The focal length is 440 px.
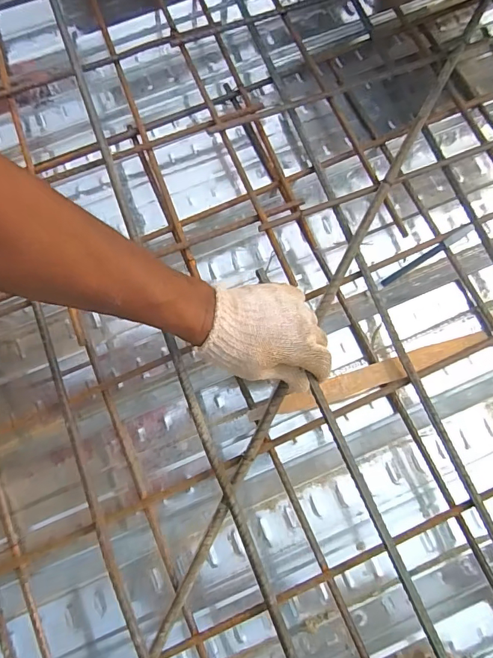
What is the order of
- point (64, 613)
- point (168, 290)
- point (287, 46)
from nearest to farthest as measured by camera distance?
point (168, 290), point (64, 613), point (287, 46)

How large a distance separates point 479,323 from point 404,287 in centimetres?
10.3

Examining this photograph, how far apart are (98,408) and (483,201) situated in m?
0.608

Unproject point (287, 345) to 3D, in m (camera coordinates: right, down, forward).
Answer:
(0.038, 0.015, 0.404)

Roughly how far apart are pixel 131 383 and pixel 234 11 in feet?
1.953

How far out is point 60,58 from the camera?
65.5 cm

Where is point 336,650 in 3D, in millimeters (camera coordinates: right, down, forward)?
(99, 352, 484)

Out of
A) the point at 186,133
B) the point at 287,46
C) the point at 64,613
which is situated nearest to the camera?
the point at 64,613

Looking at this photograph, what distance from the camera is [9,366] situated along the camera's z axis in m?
0.590

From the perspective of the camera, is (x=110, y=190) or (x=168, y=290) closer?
(x=168, y=290)

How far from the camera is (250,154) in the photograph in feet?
2.097

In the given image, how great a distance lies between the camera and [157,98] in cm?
67.4

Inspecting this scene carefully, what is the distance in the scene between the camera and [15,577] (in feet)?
1.586

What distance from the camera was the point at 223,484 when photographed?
46.3 cm

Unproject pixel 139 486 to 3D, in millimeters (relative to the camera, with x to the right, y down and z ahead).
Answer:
(-121, 178, 497)

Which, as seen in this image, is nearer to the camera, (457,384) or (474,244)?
(457,384)

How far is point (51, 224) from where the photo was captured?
0.304 metres

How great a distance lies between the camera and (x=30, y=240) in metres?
0.301

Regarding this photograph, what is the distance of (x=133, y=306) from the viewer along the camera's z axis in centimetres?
36.2

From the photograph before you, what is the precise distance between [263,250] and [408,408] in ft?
0.937

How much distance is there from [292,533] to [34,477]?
1.023ft

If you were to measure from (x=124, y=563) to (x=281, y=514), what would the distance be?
195mm

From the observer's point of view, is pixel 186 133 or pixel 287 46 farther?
pixel 287 46
